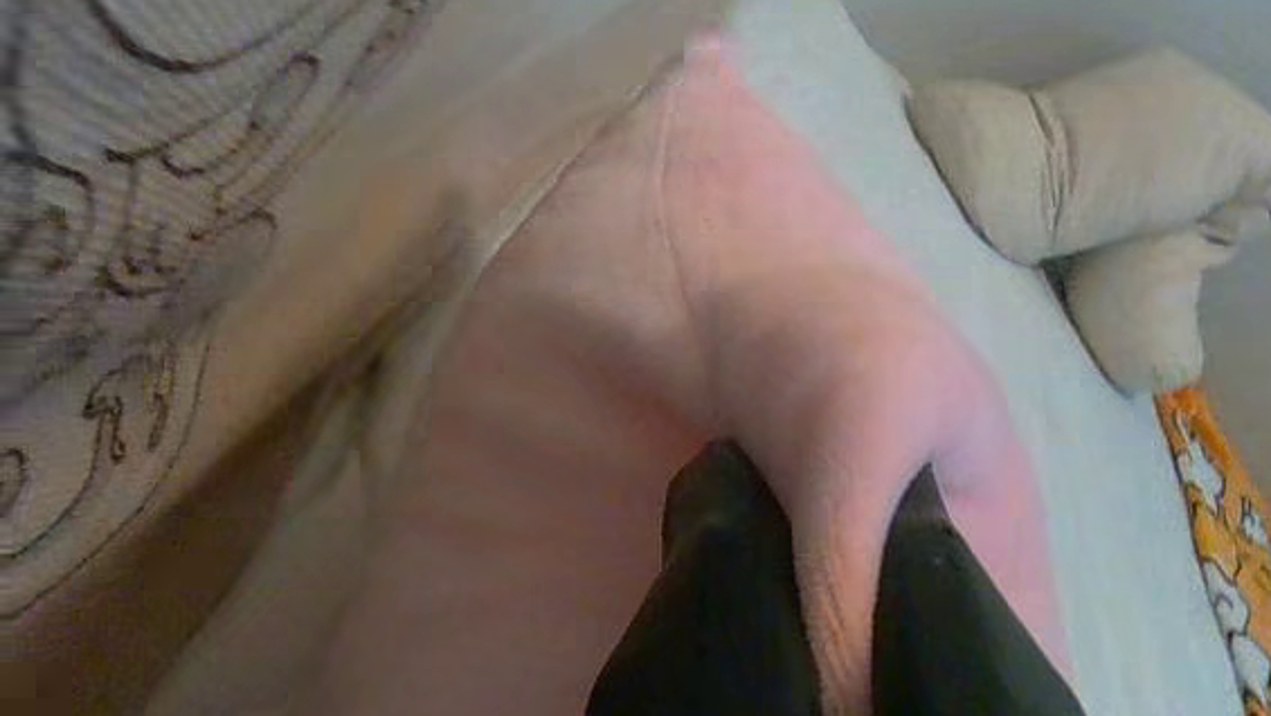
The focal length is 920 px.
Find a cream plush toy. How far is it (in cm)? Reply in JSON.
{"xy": [1141, 167], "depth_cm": 96.4}
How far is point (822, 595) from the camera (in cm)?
6.6
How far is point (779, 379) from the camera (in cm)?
8.4
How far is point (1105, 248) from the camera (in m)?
1.054
